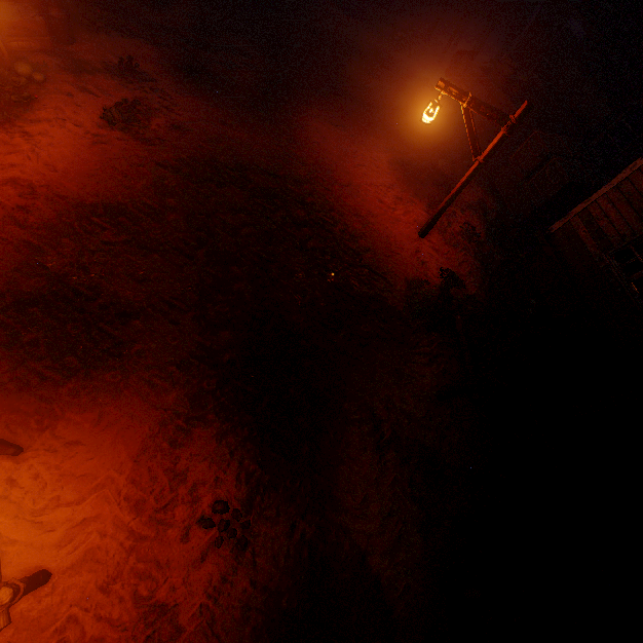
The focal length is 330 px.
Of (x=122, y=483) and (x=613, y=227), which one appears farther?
(x=613, y=227)

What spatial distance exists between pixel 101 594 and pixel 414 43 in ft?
64.7

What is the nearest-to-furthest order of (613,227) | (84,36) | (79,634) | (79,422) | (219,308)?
(79,634) < (79,422) < (219,308) < (613,227) < (84,36)

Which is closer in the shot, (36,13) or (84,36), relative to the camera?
(36,13)

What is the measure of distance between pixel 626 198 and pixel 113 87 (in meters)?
11.5

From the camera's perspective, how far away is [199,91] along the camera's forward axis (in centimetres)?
847

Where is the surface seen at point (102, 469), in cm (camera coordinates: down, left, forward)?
(196, 289, 433)

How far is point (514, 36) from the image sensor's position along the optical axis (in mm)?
13655

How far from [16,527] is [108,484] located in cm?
94

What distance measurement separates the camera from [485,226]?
960 centimetres

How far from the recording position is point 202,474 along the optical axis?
466 centimetres

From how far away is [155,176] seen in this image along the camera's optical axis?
6790 mm

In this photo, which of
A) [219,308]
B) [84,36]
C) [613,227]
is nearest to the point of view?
[219,308]

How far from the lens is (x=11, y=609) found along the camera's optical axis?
3.55 meters

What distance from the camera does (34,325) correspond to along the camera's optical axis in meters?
4.87

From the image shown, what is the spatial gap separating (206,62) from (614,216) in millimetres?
10914

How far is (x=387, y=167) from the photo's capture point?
9469 millimetres

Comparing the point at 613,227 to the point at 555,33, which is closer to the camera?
the point at 613,227

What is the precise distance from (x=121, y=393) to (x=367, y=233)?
600 cm

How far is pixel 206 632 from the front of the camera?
3.94 m

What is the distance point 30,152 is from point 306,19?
11294 mm

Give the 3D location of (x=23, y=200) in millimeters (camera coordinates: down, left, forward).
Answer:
(-2096, 5184, 5682)

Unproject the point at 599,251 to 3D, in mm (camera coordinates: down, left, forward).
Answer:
(-1556, -6138, 7283)
